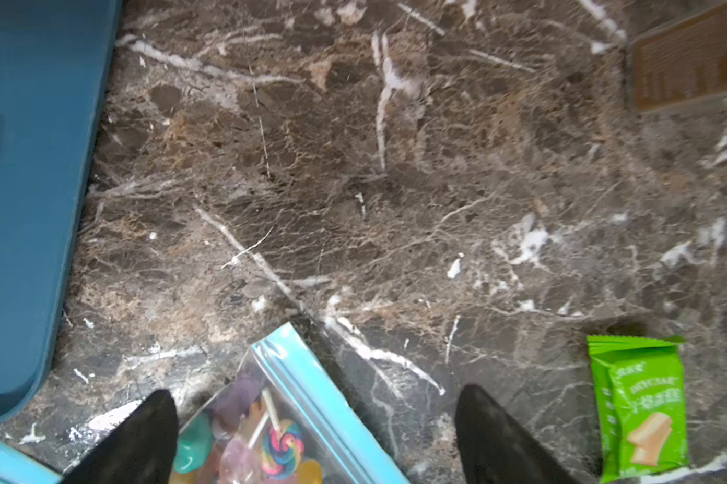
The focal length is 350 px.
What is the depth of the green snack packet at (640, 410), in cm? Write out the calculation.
Actual size ≈ 7.4 cm
Edge pixels: (634, 337), (647, 475)
Apparent size = √((647 - 634)² + (475 - 337)²) = 139 px
Distance = focal length × actual size / apparent size = 350 × 7.4 / 139 = 18.6 cm
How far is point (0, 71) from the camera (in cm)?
17.9
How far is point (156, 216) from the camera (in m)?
0.190
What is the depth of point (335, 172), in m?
0.196
